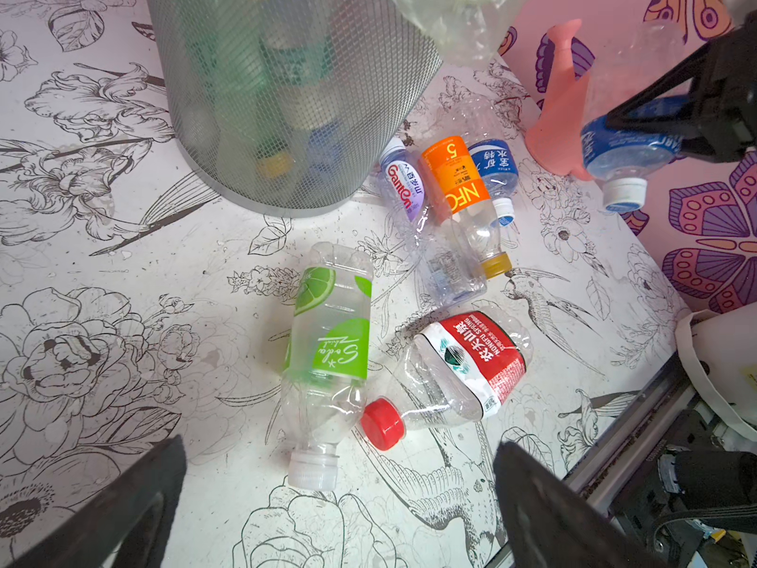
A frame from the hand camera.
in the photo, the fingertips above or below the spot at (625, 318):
below
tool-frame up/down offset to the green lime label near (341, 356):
down: 0.06 m
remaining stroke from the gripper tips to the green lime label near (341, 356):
0.11 m
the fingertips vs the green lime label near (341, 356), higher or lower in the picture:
lower
